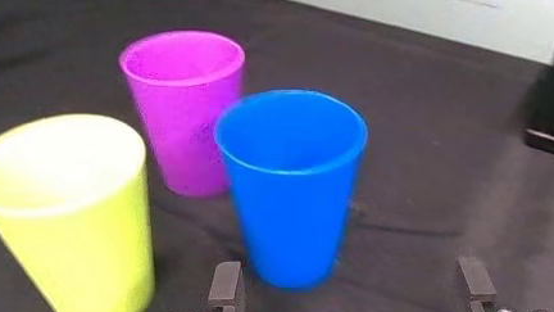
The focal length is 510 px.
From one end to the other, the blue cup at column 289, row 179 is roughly 4 inches.
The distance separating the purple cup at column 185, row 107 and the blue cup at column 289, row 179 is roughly 3 inches.
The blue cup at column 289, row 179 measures 2 inches across.
